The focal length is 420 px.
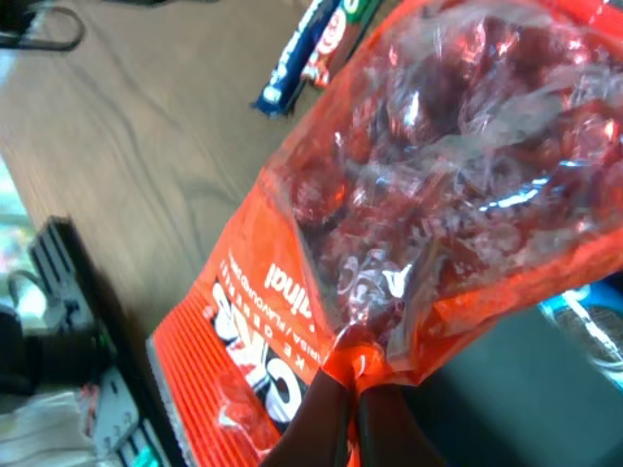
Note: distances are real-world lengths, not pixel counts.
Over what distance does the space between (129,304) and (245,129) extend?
23.5 cm

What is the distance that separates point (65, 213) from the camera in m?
0.583

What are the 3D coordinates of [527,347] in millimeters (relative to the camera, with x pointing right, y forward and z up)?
(146, 272, -77)

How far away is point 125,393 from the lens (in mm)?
425

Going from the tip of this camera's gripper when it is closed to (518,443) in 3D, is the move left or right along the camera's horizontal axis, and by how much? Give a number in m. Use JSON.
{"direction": "right", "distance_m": 0.129}

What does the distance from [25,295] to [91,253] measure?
80mm

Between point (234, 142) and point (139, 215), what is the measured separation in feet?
0.497

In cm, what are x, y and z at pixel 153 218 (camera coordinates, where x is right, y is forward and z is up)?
(-17.6, 49.1, 1.7)

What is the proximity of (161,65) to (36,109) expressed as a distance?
0.892 ft

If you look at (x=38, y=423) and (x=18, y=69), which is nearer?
(x=38, y=423)

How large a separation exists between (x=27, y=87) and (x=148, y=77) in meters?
0.292

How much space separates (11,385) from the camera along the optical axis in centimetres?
36.8

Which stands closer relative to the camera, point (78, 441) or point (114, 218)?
point (78, 441)

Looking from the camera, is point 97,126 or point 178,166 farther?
point 97,126

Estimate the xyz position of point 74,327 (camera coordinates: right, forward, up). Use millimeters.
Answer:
(-253, 474, -101)

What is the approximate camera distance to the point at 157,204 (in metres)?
0.491

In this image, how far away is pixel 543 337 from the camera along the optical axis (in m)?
0.268

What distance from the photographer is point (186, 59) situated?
508mm

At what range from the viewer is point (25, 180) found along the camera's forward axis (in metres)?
0.652

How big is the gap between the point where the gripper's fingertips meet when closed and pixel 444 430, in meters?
0.239

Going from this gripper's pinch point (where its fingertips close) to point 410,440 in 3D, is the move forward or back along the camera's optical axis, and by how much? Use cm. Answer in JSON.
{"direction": "back", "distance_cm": 3.7}

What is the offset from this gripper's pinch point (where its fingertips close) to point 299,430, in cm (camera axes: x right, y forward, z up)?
(-1.0, -3.3, 0.5)

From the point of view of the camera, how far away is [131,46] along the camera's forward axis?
0.571m

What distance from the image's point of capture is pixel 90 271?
0.529 m

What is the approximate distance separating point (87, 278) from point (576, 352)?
0.507 metres

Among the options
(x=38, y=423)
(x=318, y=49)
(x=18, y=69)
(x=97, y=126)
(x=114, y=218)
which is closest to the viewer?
(x=318, y=49)

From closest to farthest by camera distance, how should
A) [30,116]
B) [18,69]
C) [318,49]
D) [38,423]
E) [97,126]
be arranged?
1. [318,49]
2. [38,423]
3. [97,126]
4. [30,116]
5. [18,69]
